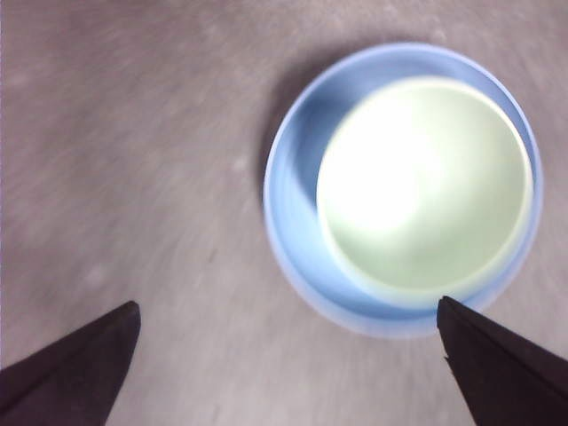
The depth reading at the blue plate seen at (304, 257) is 286 millimetres.
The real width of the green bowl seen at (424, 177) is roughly 135 millimetres.
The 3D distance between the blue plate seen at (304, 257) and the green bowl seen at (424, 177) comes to 107 millimetres.
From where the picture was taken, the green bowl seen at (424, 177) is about 298 millimetres away.
